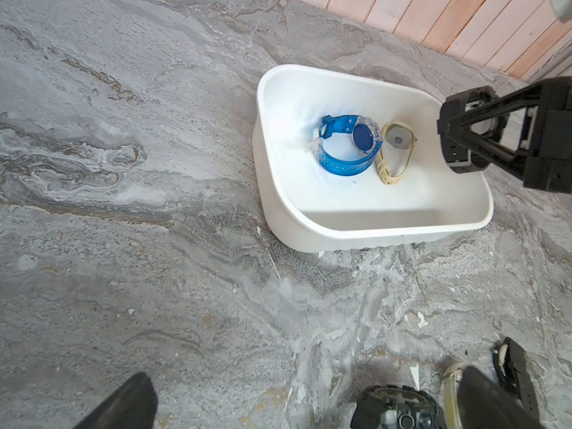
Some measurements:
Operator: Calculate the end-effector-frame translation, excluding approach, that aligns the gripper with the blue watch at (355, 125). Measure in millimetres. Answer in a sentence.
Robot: In the wrist camera view, aligning the jaws with the blue watch at (355, 125) takes a move of 55 millimetres right and 9 millimetres up.
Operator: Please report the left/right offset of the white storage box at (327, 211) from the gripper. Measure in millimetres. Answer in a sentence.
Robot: The lateral move that lines the hand up with the white storage box at (327, 211) is 21 millimetres right.
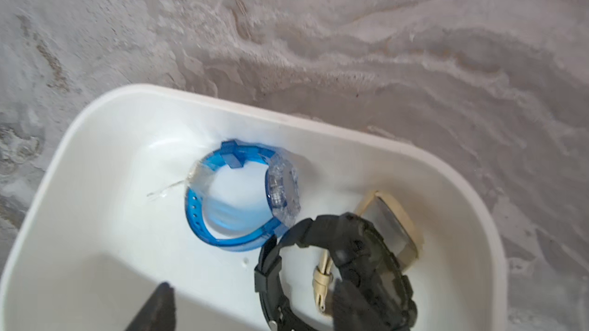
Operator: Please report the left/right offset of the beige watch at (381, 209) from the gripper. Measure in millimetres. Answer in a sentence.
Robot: The lateral move that lines the hand up with the beige watch at (381, 209) is 73 millimetres right.
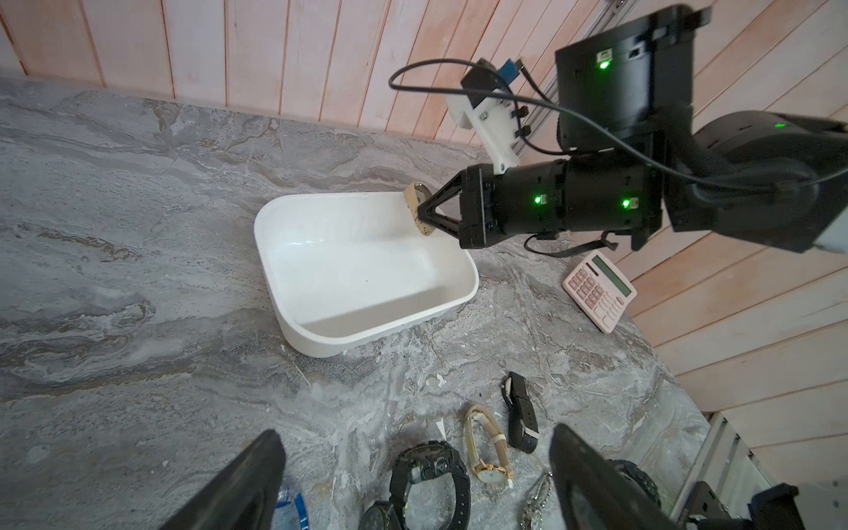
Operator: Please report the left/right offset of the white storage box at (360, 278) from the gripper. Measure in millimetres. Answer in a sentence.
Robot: The lateral move that lines the hand up with the white storage box at (360, 278) is 68 millimetres left.
